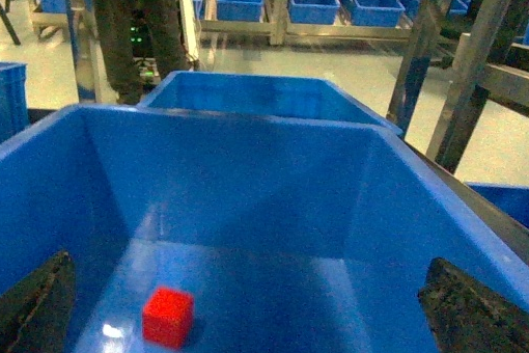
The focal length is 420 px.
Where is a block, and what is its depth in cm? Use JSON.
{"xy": [168, 317], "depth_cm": 36.6}
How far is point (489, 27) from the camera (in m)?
0.741
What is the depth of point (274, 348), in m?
0.383
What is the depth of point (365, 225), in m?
0.441
